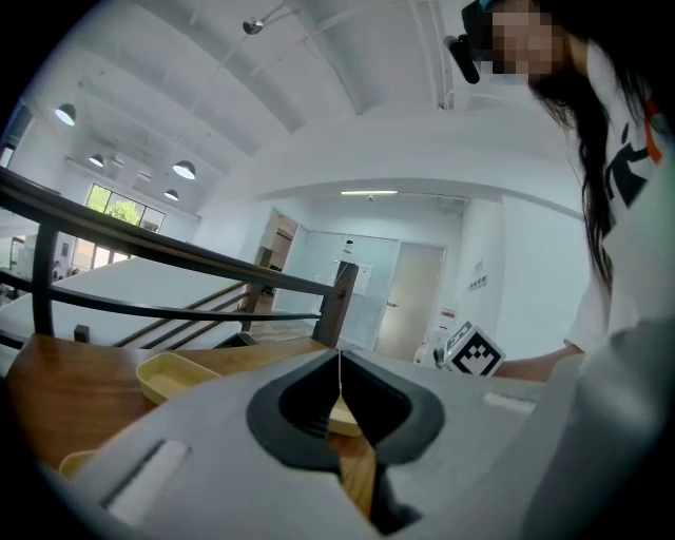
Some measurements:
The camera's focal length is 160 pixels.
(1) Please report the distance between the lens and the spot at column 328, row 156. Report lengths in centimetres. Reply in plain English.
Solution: The spot at column 328, row 156 sits 179cm from the camera.
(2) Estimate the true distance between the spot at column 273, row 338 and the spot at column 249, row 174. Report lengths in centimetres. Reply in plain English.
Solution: The vector from the spot at column 273, row 338 to the spot at column 249, row 174 has a length of 318cm.
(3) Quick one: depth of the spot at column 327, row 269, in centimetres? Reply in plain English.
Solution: The distance from the camera to the spot at column 327, row 269 is 364cm.
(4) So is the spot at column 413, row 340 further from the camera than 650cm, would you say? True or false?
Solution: False.
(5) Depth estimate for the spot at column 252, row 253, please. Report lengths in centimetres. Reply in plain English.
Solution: Measured from the camera, the spot at column 252, row 253 is 296cm away.
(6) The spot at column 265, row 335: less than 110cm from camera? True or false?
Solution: False.
